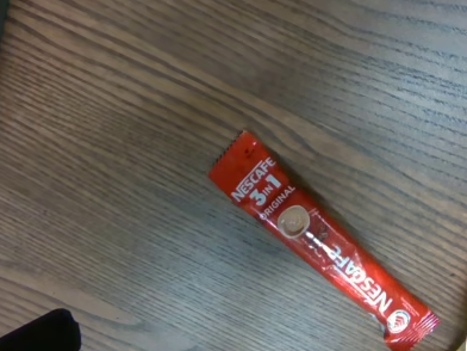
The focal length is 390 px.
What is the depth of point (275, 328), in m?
0.244
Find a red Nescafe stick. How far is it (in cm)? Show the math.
Position in the image: (248, 174)
Edge pixels: (225, 151), (417, 340)
Span in the image = sqrt((417 - 225)^2 + (340 - 151)^2) = 269 px
Real span: about 15.5 cm
Distance = focal length * real span / span in the image = 390 * 15.5 / 269 = 22.5 cm
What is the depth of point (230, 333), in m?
0.248
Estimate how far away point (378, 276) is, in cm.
21.8
